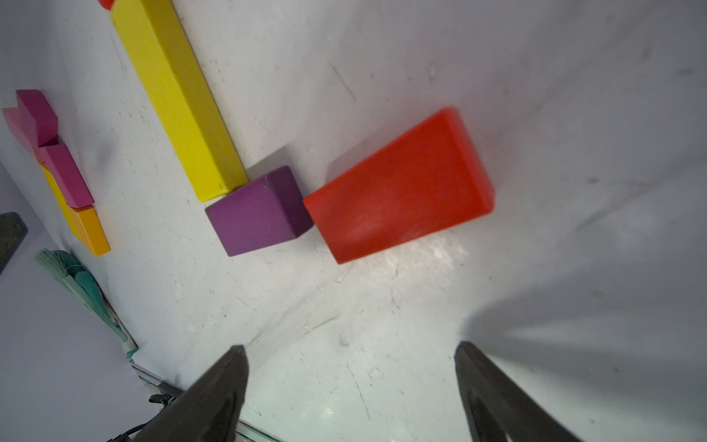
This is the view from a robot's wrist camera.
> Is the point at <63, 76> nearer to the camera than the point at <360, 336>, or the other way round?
The point at <360, 336>
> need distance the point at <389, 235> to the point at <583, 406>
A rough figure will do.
9 cm
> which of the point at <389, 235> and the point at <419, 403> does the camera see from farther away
The point at <419, 403>
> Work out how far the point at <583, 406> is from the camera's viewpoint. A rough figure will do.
9 cm
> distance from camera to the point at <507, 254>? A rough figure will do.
8 cm
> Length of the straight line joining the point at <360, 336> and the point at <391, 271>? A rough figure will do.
5 cm
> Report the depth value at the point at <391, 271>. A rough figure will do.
11 cm
